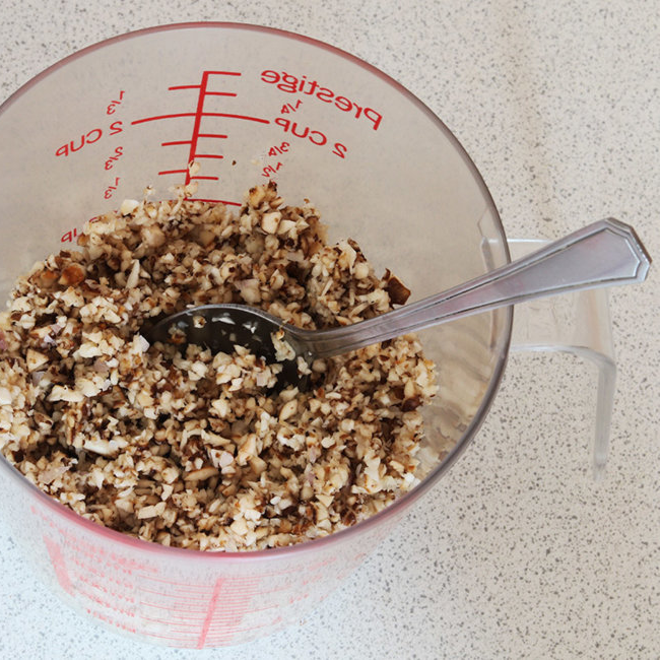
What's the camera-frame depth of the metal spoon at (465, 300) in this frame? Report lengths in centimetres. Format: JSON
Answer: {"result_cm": 31.3}
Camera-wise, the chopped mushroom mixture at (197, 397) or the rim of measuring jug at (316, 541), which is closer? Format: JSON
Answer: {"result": "rim of measuring jug"}
